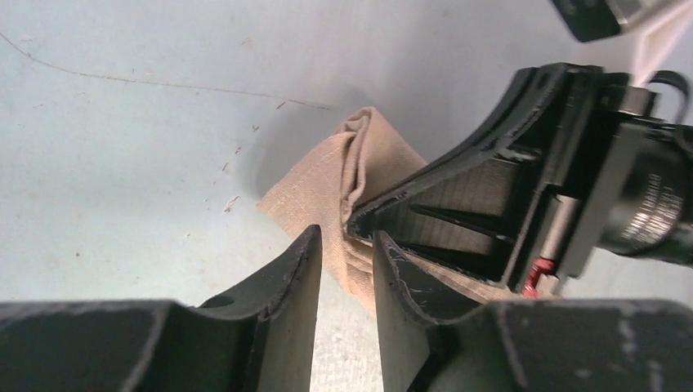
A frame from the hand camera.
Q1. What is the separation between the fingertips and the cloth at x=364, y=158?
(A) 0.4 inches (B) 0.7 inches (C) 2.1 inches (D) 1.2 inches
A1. C

